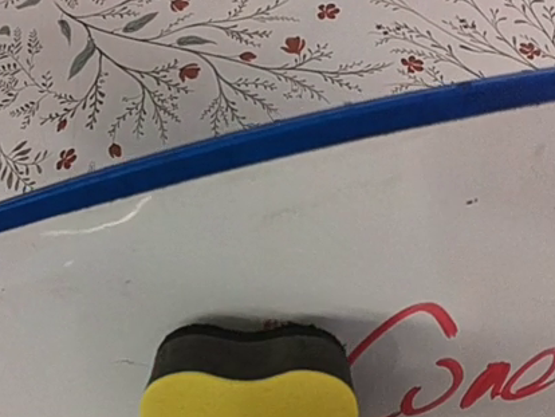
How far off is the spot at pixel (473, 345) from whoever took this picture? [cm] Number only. 9.6
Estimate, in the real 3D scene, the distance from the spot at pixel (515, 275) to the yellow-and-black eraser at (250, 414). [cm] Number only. 6.1
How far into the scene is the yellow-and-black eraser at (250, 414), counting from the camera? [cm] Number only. 7.0
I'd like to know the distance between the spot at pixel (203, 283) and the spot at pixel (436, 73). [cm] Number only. 24.6
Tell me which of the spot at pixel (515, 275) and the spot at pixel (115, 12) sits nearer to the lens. spot at pixel (515, 275)
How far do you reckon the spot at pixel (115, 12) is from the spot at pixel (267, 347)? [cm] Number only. 34.8
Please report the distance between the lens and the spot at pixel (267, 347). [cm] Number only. 7.9
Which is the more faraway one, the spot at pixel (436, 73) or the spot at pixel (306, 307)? spot at pixel (436, 73)
